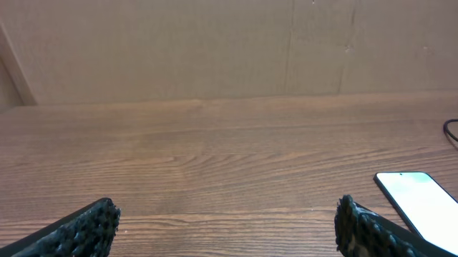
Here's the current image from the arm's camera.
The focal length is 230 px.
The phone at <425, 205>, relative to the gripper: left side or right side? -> Right.
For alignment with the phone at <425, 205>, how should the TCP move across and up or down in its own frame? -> Right: 9.6 inches; down: 5.5 inches.
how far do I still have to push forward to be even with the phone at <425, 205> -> Approximately 5.7 inches.
